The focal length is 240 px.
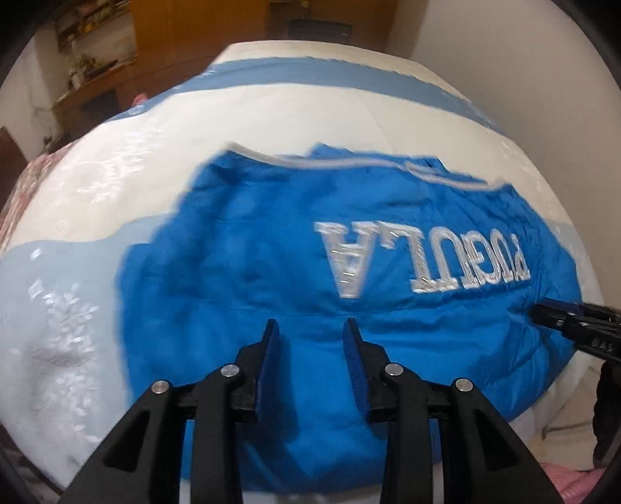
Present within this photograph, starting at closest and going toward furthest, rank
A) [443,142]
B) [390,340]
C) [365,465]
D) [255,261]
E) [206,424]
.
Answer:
1. [206,424]
2. [365,465]
3. [390,340]
4. [255,261]
5. [443,142]

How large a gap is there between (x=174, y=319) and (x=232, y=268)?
0.05 metres

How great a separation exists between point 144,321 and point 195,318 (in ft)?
0.11

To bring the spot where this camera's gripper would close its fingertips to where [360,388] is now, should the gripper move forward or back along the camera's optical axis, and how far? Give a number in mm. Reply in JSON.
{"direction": "back", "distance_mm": 54}

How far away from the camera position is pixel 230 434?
0.162 ft

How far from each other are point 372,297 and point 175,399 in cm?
10.8

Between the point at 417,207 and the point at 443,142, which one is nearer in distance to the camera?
the point at 417,207

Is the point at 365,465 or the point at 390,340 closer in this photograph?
the point at 365,465

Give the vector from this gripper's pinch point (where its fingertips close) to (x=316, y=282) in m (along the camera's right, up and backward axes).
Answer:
(0.003, 0.024, -0.001)

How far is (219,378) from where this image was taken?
69 mm

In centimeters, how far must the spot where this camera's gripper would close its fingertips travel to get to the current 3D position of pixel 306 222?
6.7

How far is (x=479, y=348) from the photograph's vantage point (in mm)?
111

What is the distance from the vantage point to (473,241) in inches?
6.31

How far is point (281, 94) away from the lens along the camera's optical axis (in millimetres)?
356

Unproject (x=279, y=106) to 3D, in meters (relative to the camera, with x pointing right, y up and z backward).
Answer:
(-0.052, 0.262, -0.330)

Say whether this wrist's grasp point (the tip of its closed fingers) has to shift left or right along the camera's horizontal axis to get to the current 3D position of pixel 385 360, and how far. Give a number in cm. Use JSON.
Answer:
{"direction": "right", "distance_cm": 2.8}

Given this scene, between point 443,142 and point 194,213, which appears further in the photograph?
point 443,142

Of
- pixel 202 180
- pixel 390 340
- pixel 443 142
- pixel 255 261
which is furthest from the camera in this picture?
pixel 443 142

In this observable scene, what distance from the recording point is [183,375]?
100 mm

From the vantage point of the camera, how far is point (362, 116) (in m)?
0.34

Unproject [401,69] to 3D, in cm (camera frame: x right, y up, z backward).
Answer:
(34.5, 74.7, -63.4)

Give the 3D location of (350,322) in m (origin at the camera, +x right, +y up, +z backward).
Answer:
(0.019, -0.028, -0.111)

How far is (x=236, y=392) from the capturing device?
0.220ft

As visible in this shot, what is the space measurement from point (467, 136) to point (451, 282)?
1.545 feet

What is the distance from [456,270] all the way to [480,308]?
0.104 feet

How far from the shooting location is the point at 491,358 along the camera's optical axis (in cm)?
10.6

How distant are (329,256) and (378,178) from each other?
9.3cm
